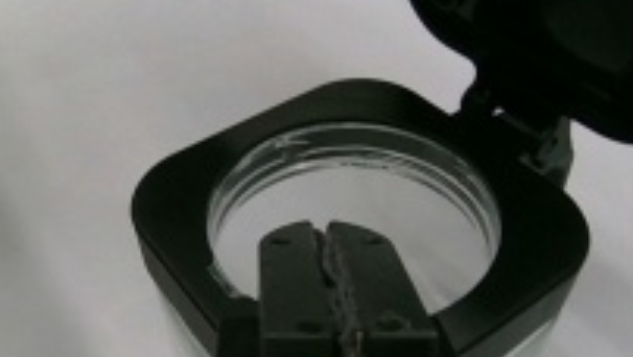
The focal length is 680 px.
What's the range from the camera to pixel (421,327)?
Pixel (421,327) sits about 3.0 in away.
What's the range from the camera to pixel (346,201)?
Pixel (346,201) sits about 6.4 in away.
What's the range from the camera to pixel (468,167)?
Pixel (468,167) sits about 5.8 in away.
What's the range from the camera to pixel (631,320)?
Pixel (631,320) sits about 8.5 in away.
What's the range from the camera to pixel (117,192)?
Pixel (117,192) sits about 10.1 in away.
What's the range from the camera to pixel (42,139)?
Pixel (42,139) sits about 11.0 in away.
